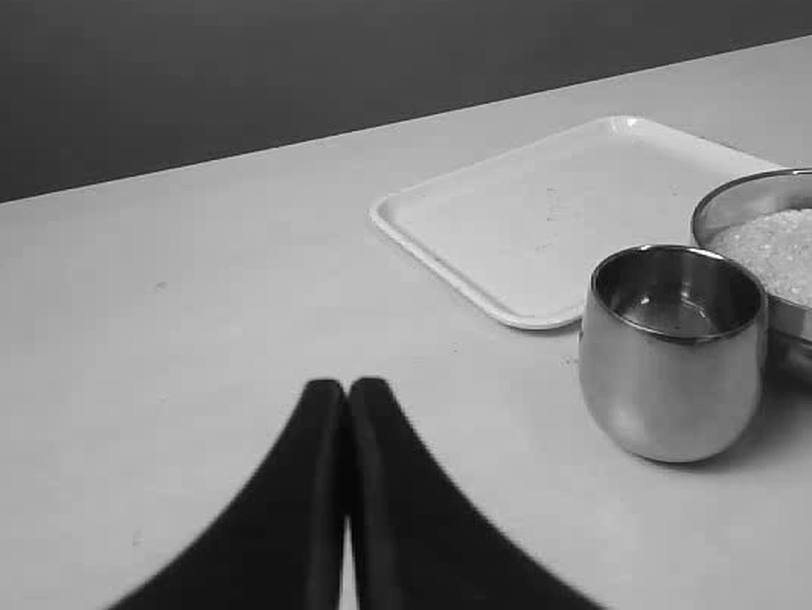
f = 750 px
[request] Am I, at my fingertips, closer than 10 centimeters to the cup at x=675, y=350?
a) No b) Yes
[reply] a
